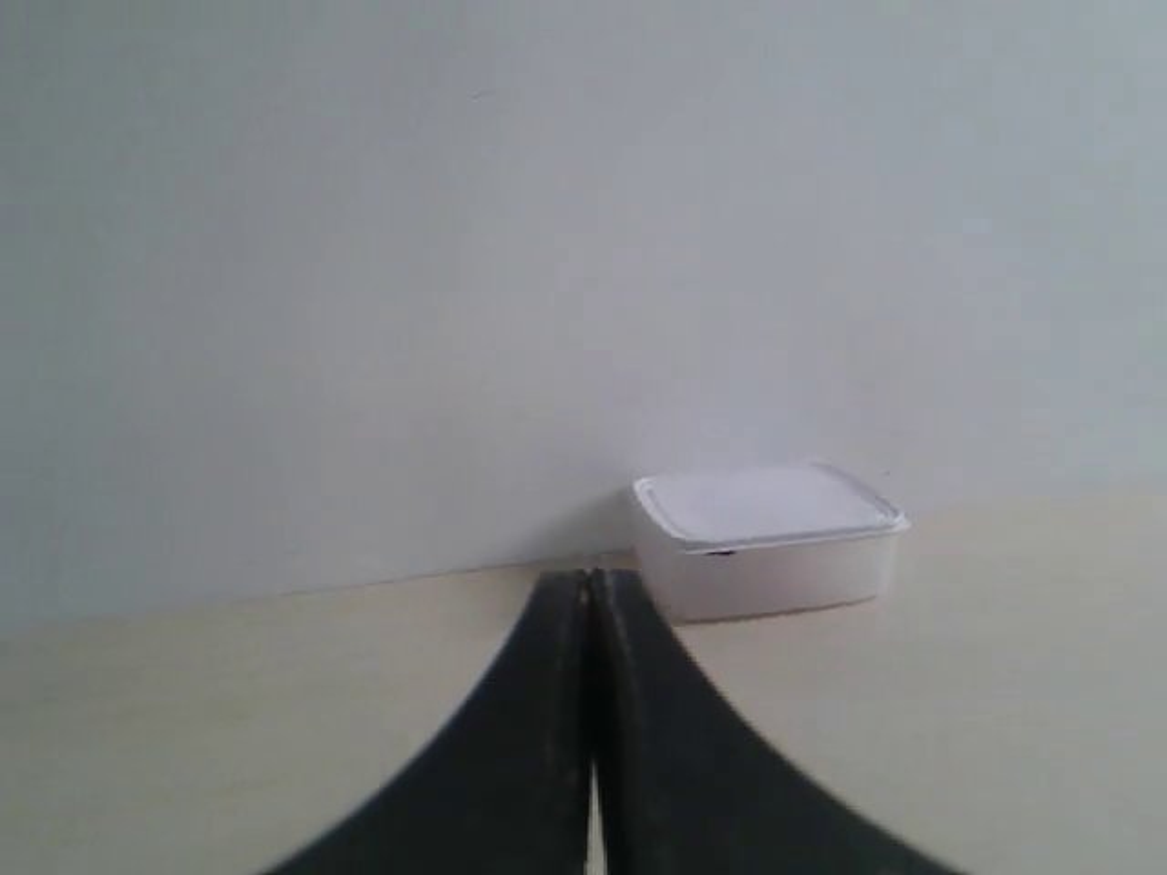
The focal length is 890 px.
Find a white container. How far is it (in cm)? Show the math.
Position in the image: (779, 538)
Edges: (637, 552), (906, 528)
Apparent span = sqrt((906 - 637)^2 + (552 - 528)^2) = 270 px
Physical span: about 19.5 cm
Depth = focal length * physical span / apparent span = 890 * 19.5 / 270 = 64.3 cm
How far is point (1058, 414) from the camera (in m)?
0.817
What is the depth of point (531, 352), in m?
0.672
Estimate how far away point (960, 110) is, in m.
0.696
